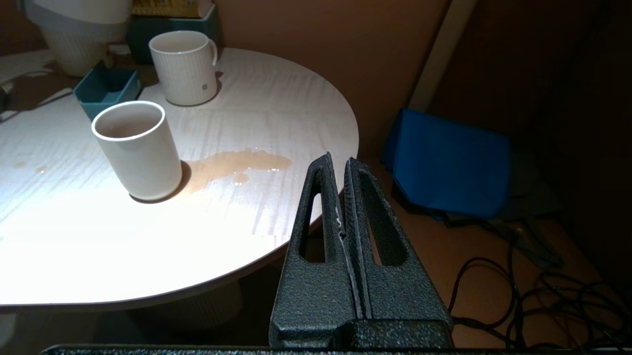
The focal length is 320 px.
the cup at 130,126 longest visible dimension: 11.6 centimeters
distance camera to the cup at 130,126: 37.1 centimeters
